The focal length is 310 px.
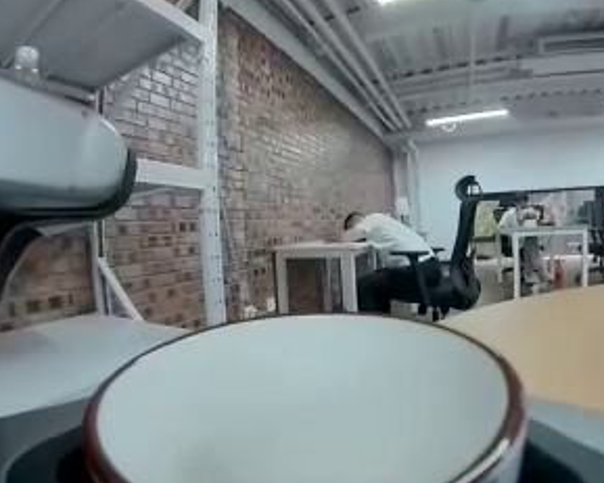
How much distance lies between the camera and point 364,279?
186.0 cm

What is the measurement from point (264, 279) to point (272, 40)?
1.62 metres

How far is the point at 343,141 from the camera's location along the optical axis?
10.080 ft

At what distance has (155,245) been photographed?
1232 millimetres

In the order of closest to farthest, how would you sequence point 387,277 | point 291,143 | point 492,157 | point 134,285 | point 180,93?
1. point 134,285
2. point 180,93
3. point 387,277
4. point 291,143
5. point 492,157

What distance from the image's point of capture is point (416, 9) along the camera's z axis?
207.6 cm

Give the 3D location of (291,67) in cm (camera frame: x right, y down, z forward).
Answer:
(-8.7, -131.6, 219.7)

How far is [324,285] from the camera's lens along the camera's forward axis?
244.9 centimetres

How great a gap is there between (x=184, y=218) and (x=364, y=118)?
3012mm

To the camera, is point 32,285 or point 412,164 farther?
point 412,164

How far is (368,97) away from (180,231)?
112.74 inches

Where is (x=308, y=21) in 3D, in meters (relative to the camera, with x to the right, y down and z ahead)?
(0.033, -1.579, 1.981)

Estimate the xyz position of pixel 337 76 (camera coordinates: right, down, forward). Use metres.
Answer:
(0.356, -1.704, 2.991)

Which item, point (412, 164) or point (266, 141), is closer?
point (266, 141)

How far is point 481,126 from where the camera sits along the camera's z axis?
3.63 metres

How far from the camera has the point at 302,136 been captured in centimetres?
231.5

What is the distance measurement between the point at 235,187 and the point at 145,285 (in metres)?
0.71

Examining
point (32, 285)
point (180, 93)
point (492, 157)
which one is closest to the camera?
point (32, 285)

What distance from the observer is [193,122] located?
1384 mm

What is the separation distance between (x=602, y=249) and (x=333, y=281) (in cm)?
290.6

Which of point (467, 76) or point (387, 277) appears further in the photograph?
point (467, 76)

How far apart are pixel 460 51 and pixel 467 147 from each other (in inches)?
53.56

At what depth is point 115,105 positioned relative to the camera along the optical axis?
2.858 ft
